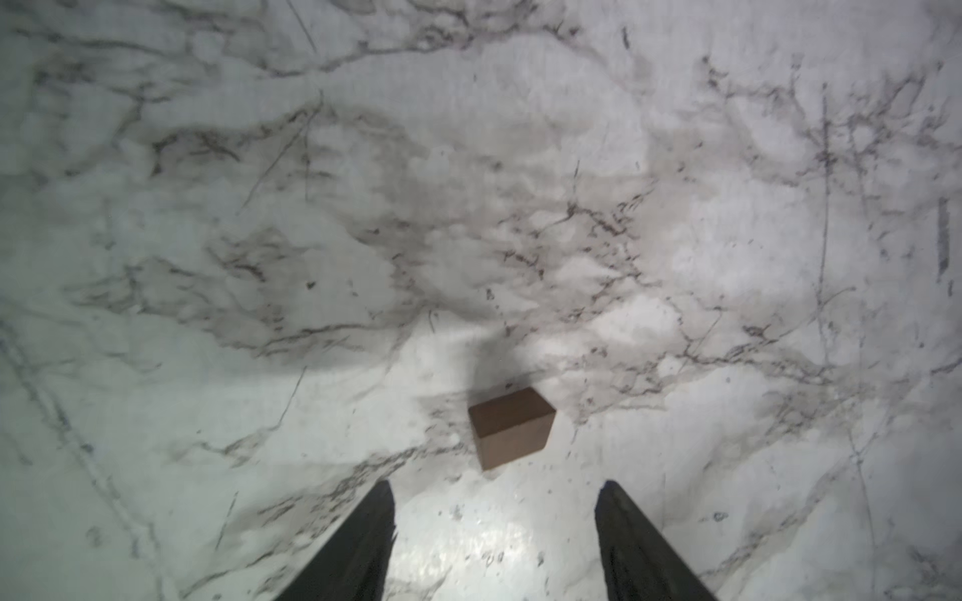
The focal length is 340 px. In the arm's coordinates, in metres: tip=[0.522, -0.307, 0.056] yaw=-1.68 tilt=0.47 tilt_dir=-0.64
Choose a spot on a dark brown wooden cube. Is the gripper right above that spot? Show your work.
Dark brown wooden cube: at (511, 426)
Where the gripper would land: (463, 431)
Offset right in the picture ≈ 0.015 m
Offset up in the picture ≈ 0.008 m
Picture right, in the arm's axes = (cos(yaw), sin(yaw)) = (cos(-1.68), sin(-1.68)) = (-0.109, -0.994)
Picture up, in the arm's axes = (-sin(yaw), cos(yaw)) = (0.994, -0.109)
Move = offset right × picture right + offset up × picture up = 0.015 × (-0.109, -0.994) + 0.008 × (0.994, -0.109) = (0.006, -0.016) m
Target = tip + move = (0.522, -0.307) + (0.006, -0.016) = (0.528, -0.323) m
Length of the move = √(0.006² + (-0.016)²) = 0.017 m
Lined up (within 0.02 m)? 0.017 < 0.02, so yes
